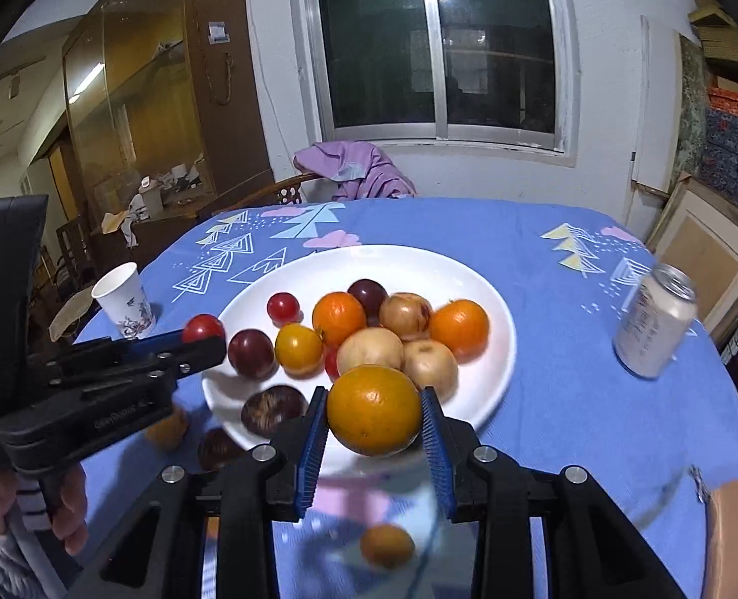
So how far away from us is the spot at [144, 311] in this picture? Round it.

32 cm, roughly.

Depth estimate for the spot at [588, 198], please. Round it.

Approximately 105 cm.

What's the depth to the spot at [590, 345]? Round it.

Roughly 24 cm.

Estimate the camera's range to the spot at [639, 352]. Round it.

Somewhere near 19 cm.

Find the distance between the spot at [546, 146] and the camera. Round it.

Roughly 108 cm.

Would the spot at [553, 439] be farther from the viewpoint than the spot at [238, 175]?

no

